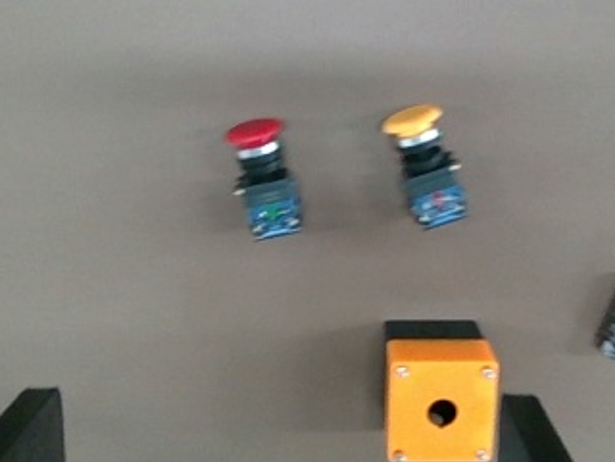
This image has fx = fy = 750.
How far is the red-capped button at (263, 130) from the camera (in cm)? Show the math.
Physical size ≈ 3.9 cm
Opposite edges: (228, 142), (283, 124)
Size in the image = √((283 - 228)² + (142 - 124)²) = 58 px
Distance from the camera = focal length × physical size / size in the image = 750 × 3.9 / 58 = 50.4 cm
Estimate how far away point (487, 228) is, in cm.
54.4
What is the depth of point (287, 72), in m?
0.515
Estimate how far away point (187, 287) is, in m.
0.549
